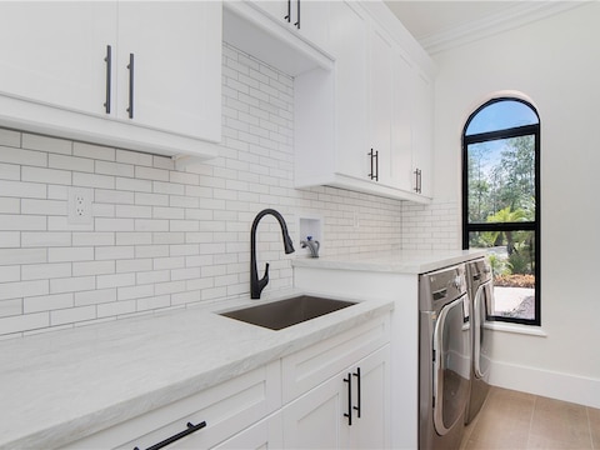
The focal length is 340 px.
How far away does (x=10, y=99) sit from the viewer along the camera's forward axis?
78cm

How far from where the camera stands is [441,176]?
3258 millimetres

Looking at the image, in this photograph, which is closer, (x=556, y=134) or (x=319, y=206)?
(x=319, y=206)

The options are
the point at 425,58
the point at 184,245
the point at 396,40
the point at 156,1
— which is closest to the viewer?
the point at 156,1

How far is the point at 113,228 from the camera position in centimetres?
124

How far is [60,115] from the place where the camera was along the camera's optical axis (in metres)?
0.86

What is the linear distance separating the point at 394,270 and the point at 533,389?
2083mm

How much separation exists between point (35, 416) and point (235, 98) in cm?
150

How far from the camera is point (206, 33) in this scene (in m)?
1.20

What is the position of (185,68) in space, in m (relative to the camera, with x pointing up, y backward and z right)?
(0.52, -1.13, -0.38)

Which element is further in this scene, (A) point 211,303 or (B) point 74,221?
(A) point 211,303

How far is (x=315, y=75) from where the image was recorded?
195 centimetres

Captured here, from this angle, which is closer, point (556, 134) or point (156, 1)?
point (156, 1)

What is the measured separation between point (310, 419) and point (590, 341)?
8.54ft

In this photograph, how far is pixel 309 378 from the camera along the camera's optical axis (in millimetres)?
1151

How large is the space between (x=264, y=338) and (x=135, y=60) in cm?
92

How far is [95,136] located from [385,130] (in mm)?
1877

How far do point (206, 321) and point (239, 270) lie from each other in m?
0.48

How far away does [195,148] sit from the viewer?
116 cm

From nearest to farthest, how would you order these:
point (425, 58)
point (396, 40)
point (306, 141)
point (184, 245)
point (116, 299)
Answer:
point (116, 299)
point (184, 245)
point (306, 141)
point (396, 40)
point (425, 58)

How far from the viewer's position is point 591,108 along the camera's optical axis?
264 cm

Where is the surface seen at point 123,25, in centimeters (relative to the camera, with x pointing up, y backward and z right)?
(57, -97, -51)

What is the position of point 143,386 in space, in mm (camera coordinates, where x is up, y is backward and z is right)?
(-336, -702, -326)
